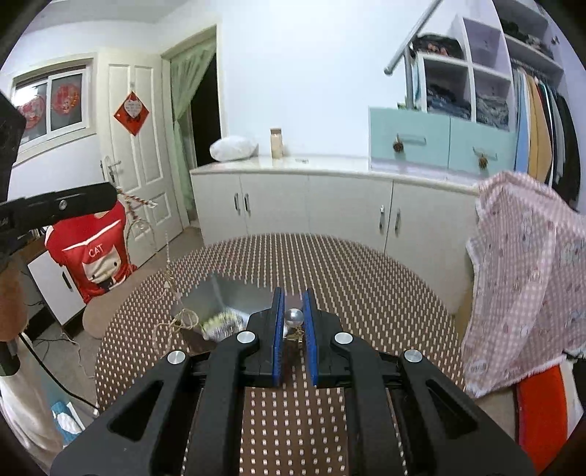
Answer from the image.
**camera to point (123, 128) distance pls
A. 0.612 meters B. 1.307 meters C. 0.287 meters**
B

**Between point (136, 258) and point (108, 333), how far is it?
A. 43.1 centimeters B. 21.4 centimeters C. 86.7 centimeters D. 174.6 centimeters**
D

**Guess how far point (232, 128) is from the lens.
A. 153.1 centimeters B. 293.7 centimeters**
A

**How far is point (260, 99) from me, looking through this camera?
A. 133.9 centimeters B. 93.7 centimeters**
A

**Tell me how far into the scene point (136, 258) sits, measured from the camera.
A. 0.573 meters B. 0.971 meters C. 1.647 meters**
C

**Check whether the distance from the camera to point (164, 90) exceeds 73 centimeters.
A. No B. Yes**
B

